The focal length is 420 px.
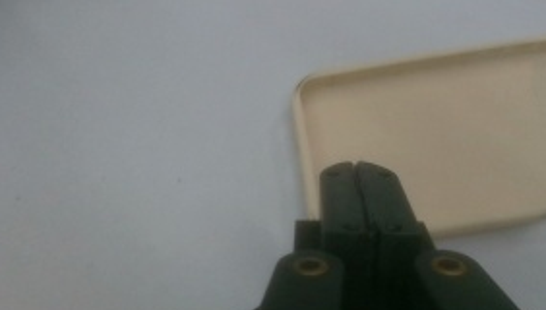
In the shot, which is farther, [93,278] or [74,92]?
[74,92]

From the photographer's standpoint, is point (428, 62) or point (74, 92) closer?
point (428, 62)

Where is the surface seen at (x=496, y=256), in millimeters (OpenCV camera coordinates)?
(87, 40, 155)

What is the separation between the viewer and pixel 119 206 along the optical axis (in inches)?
7.37

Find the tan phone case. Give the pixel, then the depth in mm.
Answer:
[494, 142], 174 mm

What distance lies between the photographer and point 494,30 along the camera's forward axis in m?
0.199

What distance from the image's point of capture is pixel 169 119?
202mm

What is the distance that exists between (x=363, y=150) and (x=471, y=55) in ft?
0.227

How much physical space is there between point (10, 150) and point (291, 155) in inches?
5.14

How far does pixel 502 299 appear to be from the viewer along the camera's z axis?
0.058 metres

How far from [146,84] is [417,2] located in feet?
0.469

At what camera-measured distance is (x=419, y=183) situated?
0.561 feet

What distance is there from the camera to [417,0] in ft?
0.700

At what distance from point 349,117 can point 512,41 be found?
84mm

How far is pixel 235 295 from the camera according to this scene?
0.164m

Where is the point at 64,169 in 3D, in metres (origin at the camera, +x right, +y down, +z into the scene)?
(-0.093, 0.007, 0.198)

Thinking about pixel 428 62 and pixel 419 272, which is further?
pixel 428 62

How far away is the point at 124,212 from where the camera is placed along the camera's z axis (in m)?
0.186
